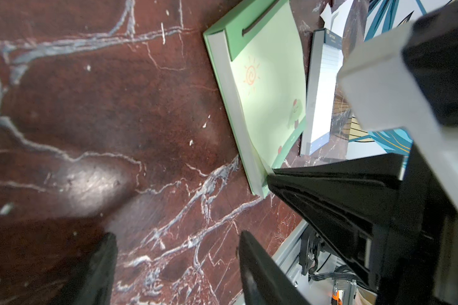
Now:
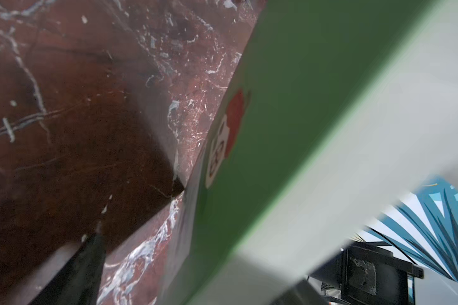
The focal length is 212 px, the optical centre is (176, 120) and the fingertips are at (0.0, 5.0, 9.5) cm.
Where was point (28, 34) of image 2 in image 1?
out of view
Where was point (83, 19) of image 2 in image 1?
out of view
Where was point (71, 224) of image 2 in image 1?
[186, 127]
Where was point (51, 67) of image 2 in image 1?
out of view
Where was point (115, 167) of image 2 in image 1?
[214, 92]
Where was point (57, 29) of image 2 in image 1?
out of view
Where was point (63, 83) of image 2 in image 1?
[194, 7]
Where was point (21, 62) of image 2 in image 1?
out of view
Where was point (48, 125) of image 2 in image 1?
[183, 39]
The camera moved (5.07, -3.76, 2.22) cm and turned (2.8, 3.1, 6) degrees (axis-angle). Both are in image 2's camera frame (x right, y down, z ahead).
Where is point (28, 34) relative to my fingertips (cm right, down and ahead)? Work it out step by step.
Same point in image 1: out of view, so can't triangulate
Depth: about 8.9 cm
Right of the camera: about -6.2 cm
Down from the camera: about -3.4 cm
Offset = (right, down, depth) - fingertips = (-6.2, -3.4, 8.9) - (0.0, 5.0, 9.5) = (-6.2, -8.4, -0.6) cm
Between the fingers? no
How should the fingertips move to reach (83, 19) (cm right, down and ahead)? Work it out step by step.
Same point in image 1: out of view, so can't triangulate
Depth: about 10.5 cm
Right of the camera: about -4.6 cm
Down from the camera: about -4.7 cm
Offset = (right, down, depth) - fingertips = (-4.6, -4.7, 10.5) - (0.0, 5.0, 9.5) = (-4.6, -9.7, 1.0) cm
Between the fingers? no
